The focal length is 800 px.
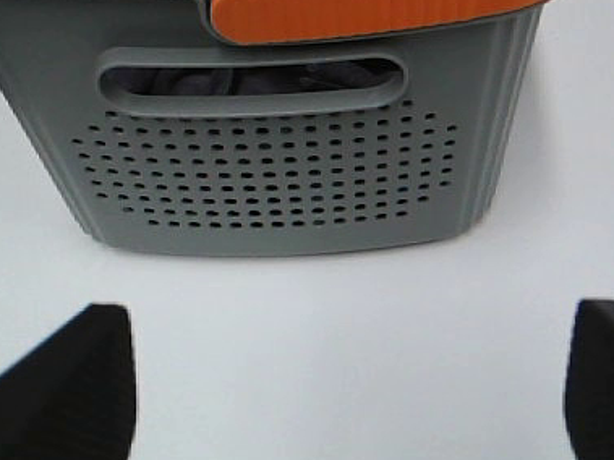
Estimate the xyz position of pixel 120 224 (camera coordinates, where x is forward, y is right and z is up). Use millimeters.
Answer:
(404, -92, 3)

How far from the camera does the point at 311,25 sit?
274 millimetres

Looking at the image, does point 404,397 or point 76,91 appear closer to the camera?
point 76,91

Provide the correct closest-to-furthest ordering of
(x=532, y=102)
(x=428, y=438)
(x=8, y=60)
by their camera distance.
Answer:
(x=8, y=60) → (x=428, y=438) → (x=532, y=102)

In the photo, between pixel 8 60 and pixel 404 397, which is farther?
pixel 404 397

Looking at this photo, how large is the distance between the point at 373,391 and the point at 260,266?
90mm

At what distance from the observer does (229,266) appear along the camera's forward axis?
1.402 ft

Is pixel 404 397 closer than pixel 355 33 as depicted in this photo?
No

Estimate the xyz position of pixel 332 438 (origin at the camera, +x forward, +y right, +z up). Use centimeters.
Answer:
(37.2, 1.2, -9.3)

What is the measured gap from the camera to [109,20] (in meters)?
0.284

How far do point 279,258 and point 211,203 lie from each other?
64 mm

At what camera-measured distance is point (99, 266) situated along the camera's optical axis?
1.421ft

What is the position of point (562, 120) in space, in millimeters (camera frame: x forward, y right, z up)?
(474, 155, 66)

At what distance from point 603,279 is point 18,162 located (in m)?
0.335

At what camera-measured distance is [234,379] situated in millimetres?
391

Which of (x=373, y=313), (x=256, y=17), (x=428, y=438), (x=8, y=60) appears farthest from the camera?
(x=373, y=313)

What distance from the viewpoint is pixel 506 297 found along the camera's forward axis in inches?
16.01

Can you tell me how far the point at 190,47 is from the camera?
0.293 meters

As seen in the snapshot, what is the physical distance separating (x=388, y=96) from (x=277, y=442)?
16.4 cm

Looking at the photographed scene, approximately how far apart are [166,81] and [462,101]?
13.4 cm

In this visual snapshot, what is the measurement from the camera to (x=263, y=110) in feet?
1.039

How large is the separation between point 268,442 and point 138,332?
8.7 centimetres

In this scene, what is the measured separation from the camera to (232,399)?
1.265ft
